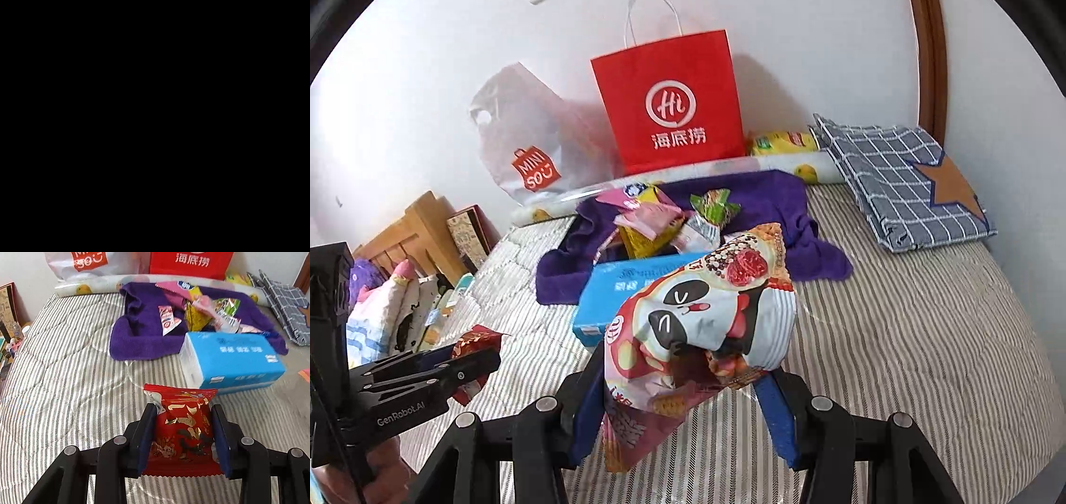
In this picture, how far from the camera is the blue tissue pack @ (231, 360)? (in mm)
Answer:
210
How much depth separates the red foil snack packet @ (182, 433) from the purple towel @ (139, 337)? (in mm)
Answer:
153
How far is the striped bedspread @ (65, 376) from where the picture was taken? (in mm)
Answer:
247
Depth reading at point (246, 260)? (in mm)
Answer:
456
